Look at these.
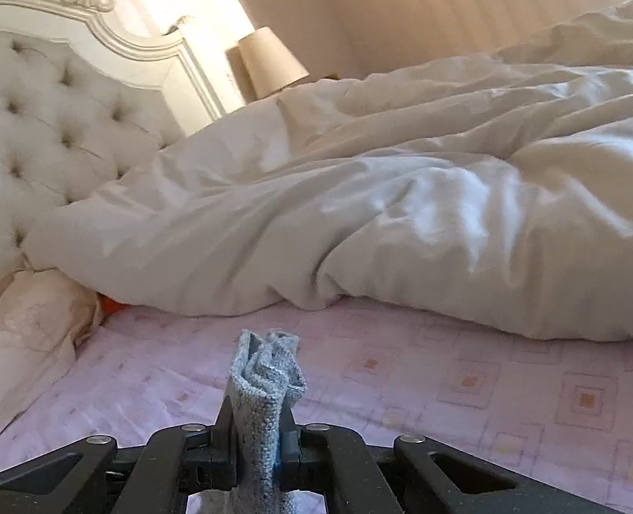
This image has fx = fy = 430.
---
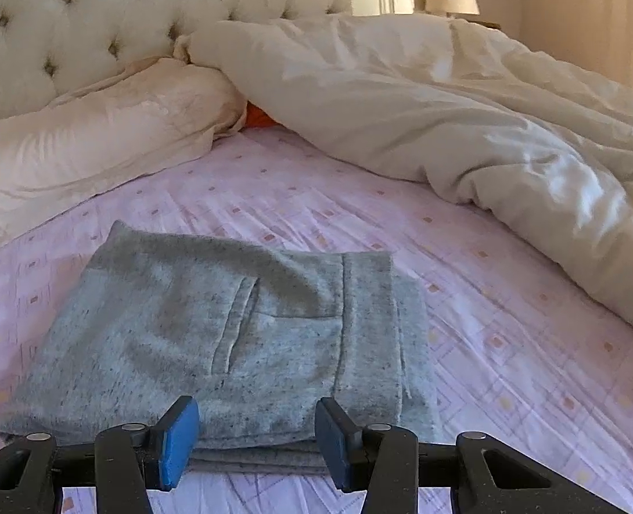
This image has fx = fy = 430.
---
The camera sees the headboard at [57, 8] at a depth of 73 cm.
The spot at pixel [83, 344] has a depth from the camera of 28 cm.
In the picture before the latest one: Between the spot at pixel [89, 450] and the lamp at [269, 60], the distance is 155 cm.
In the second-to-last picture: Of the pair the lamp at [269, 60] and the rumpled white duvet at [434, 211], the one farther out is the lamp.
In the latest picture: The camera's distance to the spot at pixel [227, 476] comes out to 24 cm.
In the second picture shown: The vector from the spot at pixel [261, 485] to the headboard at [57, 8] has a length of 101 cm.
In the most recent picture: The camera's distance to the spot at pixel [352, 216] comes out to 49 cm.
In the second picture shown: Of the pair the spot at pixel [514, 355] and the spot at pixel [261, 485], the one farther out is the spot at pixel [514, 355].
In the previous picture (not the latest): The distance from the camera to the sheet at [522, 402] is 23 cm.
